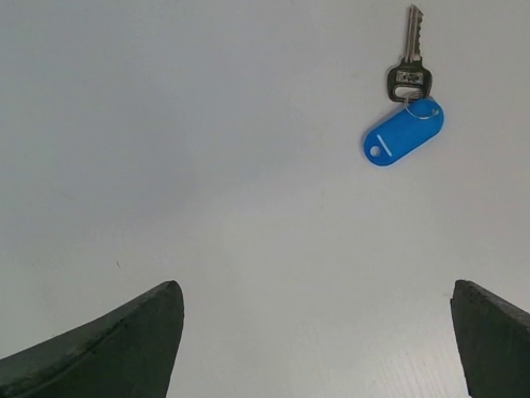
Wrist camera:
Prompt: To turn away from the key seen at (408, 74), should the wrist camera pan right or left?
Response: left

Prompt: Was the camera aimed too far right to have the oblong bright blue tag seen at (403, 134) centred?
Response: no

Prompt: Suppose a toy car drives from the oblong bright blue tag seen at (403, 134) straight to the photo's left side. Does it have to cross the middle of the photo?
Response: yes

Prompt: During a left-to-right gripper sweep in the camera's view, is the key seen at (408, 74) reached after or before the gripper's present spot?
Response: after

